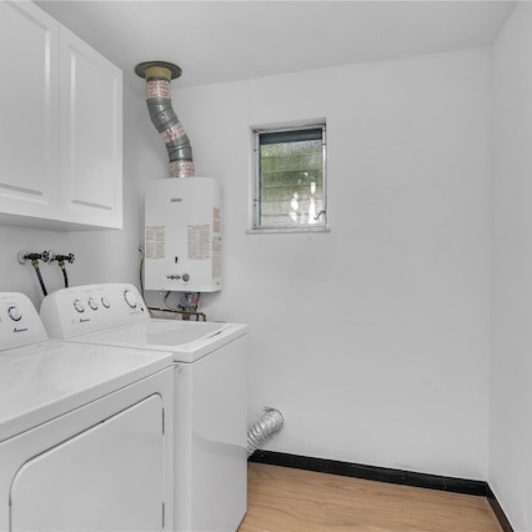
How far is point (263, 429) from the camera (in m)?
2.484
